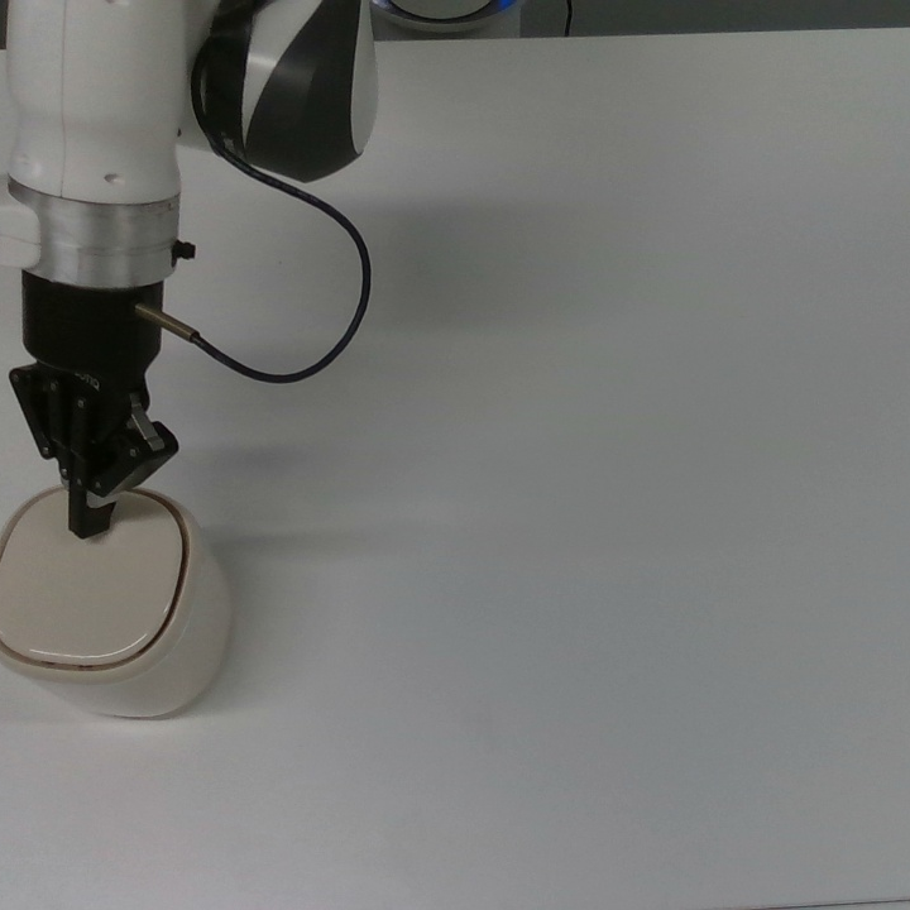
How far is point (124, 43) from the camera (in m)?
0.55
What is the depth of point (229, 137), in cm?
64.7
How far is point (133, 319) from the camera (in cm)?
62.7
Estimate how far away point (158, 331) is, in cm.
65.3
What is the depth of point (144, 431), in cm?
65.2
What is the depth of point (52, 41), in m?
0.54
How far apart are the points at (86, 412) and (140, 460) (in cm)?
4.4
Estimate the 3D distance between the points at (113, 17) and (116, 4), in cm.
0.6
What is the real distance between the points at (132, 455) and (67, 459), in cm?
6.9
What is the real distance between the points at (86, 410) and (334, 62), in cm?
24.3
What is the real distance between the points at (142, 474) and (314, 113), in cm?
23.7
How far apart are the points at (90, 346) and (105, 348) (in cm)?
0.8
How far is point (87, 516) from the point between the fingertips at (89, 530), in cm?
2.0
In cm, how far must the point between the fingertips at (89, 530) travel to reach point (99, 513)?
2.4
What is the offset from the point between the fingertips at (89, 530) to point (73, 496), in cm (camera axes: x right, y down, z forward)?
-0.1, -2.3, -2.1
